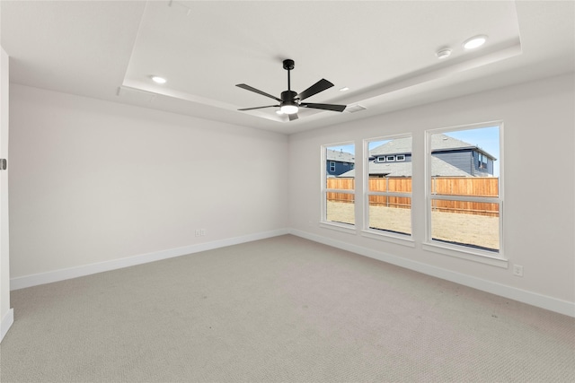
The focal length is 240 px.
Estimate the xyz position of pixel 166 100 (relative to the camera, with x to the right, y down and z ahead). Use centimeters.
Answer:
(-181, -137, 362)

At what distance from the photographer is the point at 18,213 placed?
10.2 ft

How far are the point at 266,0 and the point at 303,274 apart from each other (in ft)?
10.6

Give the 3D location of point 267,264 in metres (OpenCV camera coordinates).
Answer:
(-0.34, 1.21, 4.02)

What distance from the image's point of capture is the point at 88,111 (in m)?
3.54

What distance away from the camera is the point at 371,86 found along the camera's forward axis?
3311 millimetres

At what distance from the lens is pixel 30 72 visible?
8.85ft

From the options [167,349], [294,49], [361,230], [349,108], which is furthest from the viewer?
[361,230]

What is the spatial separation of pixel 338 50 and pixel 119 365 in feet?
10.8

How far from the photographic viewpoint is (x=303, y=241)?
5457 mm

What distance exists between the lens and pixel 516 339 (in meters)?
2.14

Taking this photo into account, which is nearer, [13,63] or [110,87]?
[13,63]

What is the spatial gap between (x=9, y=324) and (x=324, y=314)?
2.99m

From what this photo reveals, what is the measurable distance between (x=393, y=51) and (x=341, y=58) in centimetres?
51

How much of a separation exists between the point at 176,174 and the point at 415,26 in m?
4.04

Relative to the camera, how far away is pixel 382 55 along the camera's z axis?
2.49 m

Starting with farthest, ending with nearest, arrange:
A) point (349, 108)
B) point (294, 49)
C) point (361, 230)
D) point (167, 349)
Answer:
point (361, 230)
point (349, 108)
point (294, 49)
point (167, 349)

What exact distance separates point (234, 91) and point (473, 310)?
398 centimetres

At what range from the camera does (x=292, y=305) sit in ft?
8.91

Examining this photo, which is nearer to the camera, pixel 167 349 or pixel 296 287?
pixel 167 349

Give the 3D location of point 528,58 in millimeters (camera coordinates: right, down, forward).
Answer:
(2290, -1262, 2299)

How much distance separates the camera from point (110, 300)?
2.79m

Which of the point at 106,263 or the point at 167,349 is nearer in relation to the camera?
the point at 167,349
